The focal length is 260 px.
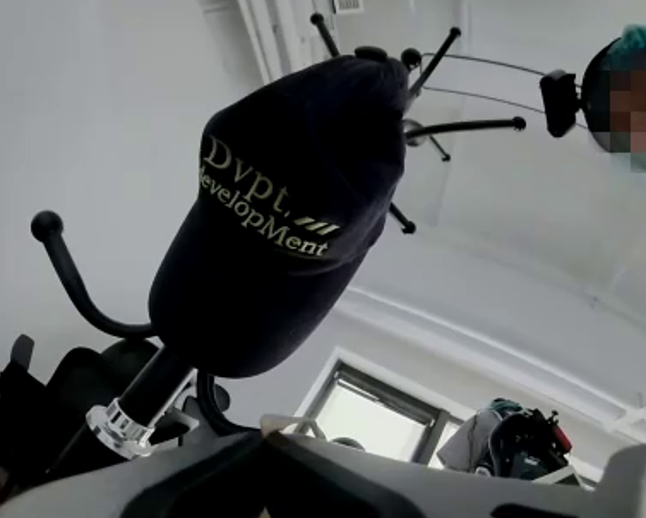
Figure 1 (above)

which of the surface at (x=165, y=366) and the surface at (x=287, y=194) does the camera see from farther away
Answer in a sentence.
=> Between the surface at (x=165, y=366) and the surface at (x=287, y=194), the object deeper in the scene is the surface at (x=165, y=366).
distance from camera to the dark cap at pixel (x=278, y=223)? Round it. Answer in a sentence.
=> The dark cap at pixel (x=278, y=223) has a depth from the camera of 0.12 meters.
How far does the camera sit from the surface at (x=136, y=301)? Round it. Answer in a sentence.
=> The camera sees the surface at (x=136, y=301) at a depth of 1.38 meters.
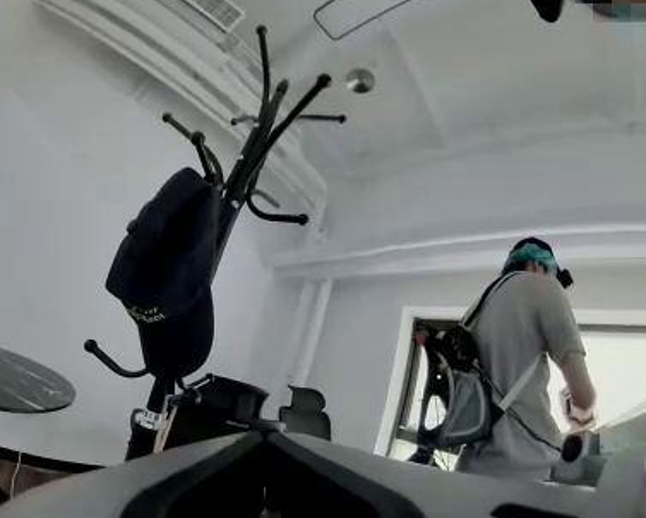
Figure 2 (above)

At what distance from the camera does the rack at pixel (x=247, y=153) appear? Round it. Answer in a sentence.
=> The camera's distance to the rack at pixel (x=247, y=153) comes out to 0.45 meters.
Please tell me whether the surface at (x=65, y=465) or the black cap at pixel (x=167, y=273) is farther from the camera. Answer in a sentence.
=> Of the surface at (x=65, y=465) and the black cap at pixel (x=167, y=273), the more remote from the camera is the surface at (x=65, y=465).
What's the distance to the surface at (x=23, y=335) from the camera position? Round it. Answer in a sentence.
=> The surface at (x=23, y=335) lies at roughly 0.77 meters from the camera.
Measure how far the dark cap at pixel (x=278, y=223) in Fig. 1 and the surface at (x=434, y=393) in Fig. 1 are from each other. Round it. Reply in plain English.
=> Straight-line distance, the dark cap at pixel (x=278, y=223) in Fig. 1 to the surface at (x=434, y=393) in Fig. 1: 1.99 meters.
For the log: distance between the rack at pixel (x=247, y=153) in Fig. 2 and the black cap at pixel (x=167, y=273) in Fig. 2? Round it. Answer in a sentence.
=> The segment joining the rack at pixel (x=247, y=153) in Fig. 2 and the black cap at pixel (x=167, y=273) in Fig. 2 has a length of 0.29 meters.
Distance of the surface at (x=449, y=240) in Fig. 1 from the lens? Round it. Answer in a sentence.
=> The surface at (x=449, y=240) in Fig. 1 lies at roughly 2.49 meters from the camera.
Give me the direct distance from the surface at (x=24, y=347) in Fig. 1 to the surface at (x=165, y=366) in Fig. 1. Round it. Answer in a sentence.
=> The segment joining the surface at (x=24, y=347) in Fig. 1 and the surface at (x=165, y=366) in Fig. 1 has a length of 1.10 meters.
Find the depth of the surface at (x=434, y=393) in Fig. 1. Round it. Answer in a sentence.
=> The distance from the camera to the surface at (x=434, y=393) in Fig. 1 is 1.67 meters.
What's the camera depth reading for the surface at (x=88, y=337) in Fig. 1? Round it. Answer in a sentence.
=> As far as I can tell, the surface at (x=88, y=337) in Fig. 1 is 1.07 meters from the camera.
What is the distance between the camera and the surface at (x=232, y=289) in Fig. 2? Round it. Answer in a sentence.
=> The z-distance from the camera to the surface at (x=232, y=289) in Fig. 2 is 2.02 meters.
